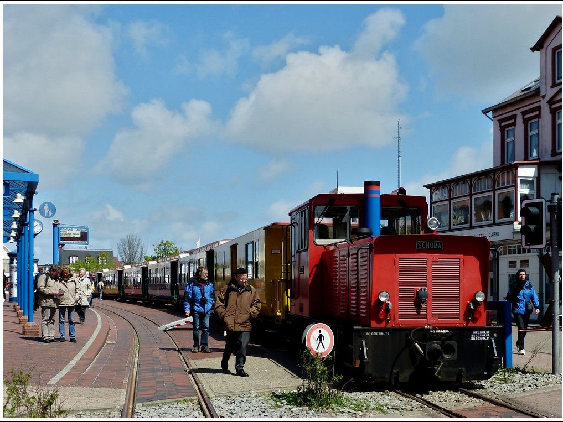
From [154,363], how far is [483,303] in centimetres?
615

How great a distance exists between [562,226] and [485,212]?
63.0 feet

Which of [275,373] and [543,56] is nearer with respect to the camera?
[275,373]

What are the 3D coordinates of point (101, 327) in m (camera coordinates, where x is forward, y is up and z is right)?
(20.26, -3.66, -5.64)

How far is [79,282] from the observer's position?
1719cm

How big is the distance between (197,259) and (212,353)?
1522cm

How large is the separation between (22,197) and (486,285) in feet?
37.5

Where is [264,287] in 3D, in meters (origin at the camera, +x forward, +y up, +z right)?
(15.91, -1.88, -0.42)

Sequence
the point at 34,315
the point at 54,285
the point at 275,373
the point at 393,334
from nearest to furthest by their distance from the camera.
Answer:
the point at 393,334 → the point at 275,373 → the point at 54,285 → the point at 34,315

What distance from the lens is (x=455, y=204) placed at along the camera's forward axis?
103 ft

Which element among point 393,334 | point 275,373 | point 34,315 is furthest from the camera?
point 34,315

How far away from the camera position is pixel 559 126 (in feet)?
89.3

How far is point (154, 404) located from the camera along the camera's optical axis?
327 inches

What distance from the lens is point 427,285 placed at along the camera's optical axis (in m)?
9.51

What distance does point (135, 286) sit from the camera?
47.1 metres

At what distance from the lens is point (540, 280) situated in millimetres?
25159

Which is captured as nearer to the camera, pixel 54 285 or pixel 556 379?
pixel 556 379

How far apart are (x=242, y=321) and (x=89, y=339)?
23.1ft

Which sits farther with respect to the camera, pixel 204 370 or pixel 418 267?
pixel 204 370

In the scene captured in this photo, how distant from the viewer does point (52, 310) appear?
48.3ft

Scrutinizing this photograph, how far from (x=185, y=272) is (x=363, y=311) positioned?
75.2 feet

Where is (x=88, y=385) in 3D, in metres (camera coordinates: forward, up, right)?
(9.39, -2.54, -2.80)

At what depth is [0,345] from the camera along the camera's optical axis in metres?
8.46
